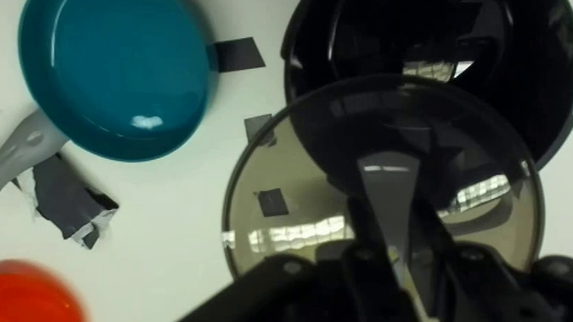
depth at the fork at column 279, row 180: can't see any fork
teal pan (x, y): column 120, row 59
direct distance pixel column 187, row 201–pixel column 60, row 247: 11.7 cm
